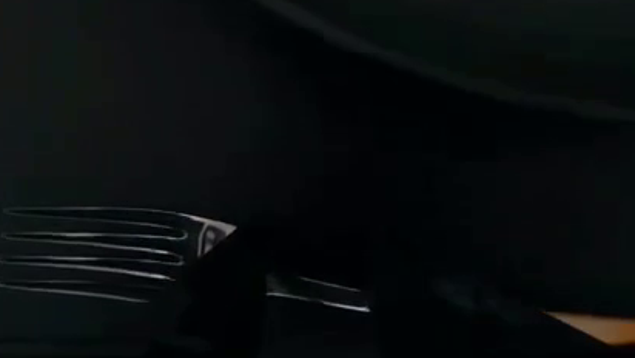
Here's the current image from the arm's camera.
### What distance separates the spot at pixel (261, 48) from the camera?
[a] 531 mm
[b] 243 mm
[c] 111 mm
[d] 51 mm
[c] 111 mm

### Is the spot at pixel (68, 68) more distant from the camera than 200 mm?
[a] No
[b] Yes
[a] No

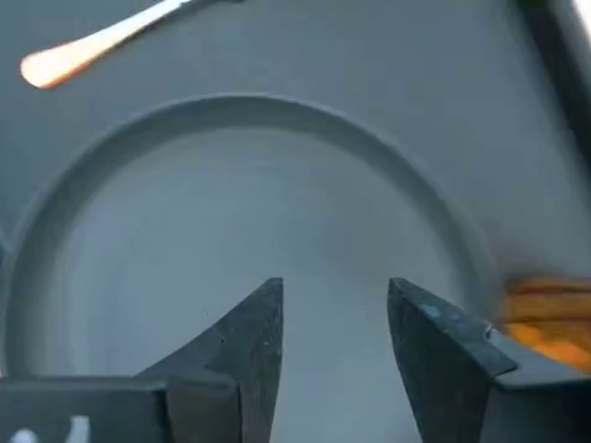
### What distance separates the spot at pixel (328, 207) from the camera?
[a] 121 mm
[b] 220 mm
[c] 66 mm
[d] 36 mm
[b] 220 mm

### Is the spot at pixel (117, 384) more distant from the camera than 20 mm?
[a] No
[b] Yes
[b] Yes

